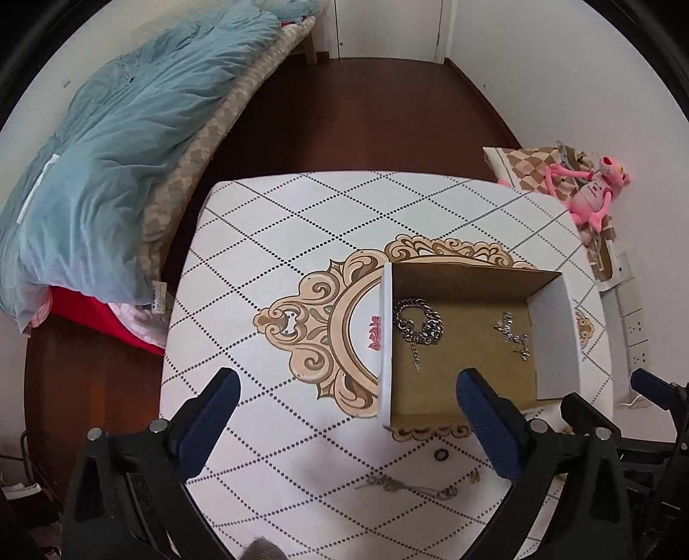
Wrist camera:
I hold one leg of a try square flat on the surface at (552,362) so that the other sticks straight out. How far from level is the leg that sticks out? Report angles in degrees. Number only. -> 0
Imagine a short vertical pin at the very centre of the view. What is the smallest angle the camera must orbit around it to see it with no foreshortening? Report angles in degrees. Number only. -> 65
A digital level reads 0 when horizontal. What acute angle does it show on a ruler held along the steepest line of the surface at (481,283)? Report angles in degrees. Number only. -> 87
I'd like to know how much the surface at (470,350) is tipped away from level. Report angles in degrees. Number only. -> 1
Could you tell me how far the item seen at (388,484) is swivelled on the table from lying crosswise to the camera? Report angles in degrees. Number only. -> 14
